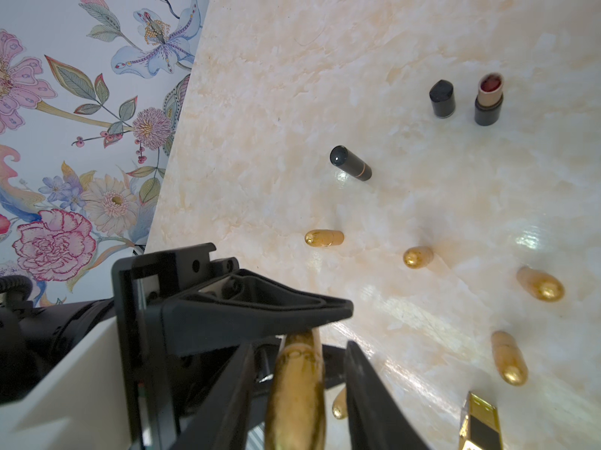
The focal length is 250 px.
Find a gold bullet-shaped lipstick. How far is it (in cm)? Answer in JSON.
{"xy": [295, 430], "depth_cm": 7.4}
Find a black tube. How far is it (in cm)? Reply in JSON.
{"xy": [345, 160], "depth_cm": 24.3}
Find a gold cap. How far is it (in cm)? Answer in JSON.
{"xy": [542, 286], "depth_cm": 16.7}
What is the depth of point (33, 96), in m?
0.435
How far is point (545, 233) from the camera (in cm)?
21.8
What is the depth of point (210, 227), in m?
0.478
